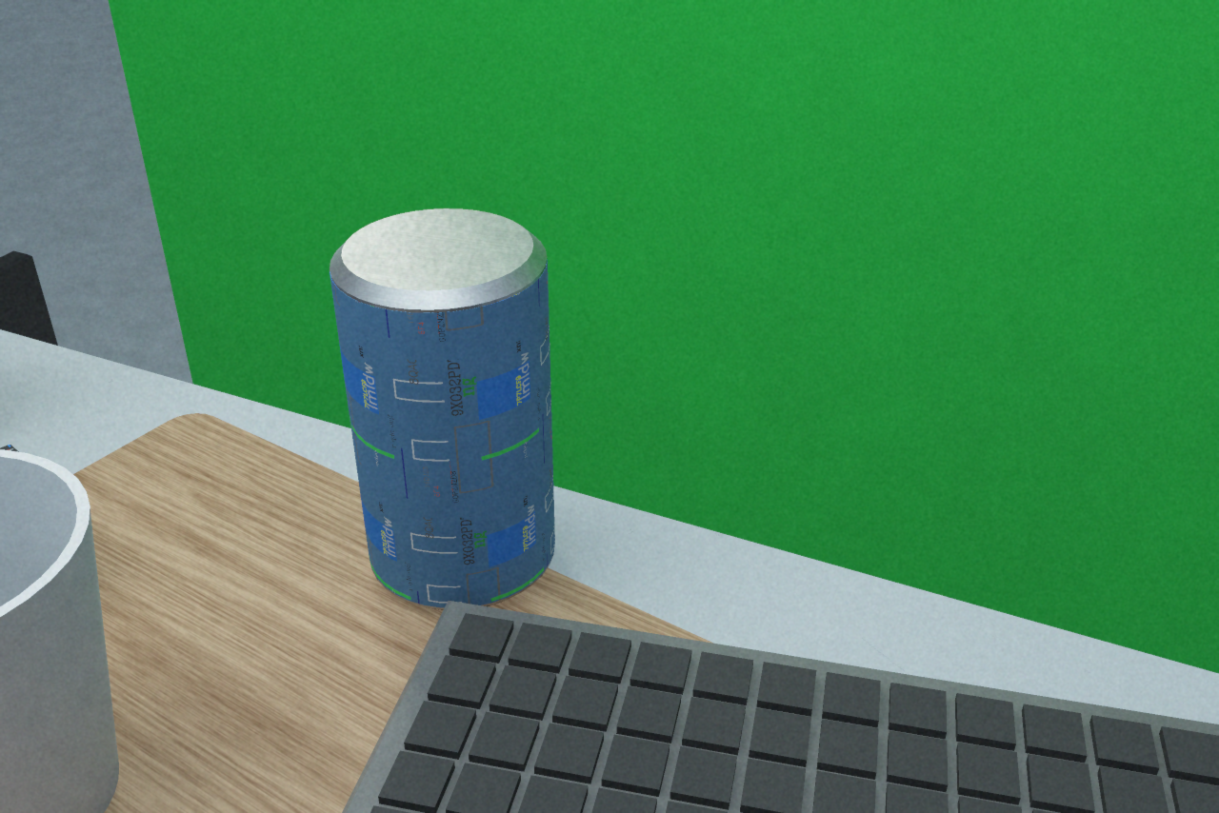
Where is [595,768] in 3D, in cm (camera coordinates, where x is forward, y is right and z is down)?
(32.8, -0.4, 10.1)

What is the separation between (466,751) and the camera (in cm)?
33.3

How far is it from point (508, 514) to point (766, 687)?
98mm

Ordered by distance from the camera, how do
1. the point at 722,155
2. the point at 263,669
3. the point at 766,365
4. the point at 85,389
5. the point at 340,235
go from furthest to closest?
the point at 340,235 > the point at 766,365 > the point at 722,155 > the point at 85,389 > the point at 263,669

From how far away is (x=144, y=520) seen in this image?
0.442 metres

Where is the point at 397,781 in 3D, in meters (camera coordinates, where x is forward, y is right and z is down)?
(0.320, -0.058, 0.102)

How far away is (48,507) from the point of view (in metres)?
0.320

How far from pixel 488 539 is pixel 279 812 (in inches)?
4.03

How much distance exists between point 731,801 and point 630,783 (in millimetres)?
28

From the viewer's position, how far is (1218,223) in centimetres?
57.8

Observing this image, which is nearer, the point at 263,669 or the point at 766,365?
the point at 263,669

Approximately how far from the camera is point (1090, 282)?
619mm

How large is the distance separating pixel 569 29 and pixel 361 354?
0.382m

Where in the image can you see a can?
[449, 402]

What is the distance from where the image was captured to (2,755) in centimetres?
28.7

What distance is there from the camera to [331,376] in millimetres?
899

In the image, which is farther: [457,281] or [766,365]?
[766,365]

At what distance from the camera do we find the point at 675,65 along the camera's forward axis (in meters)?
0.656
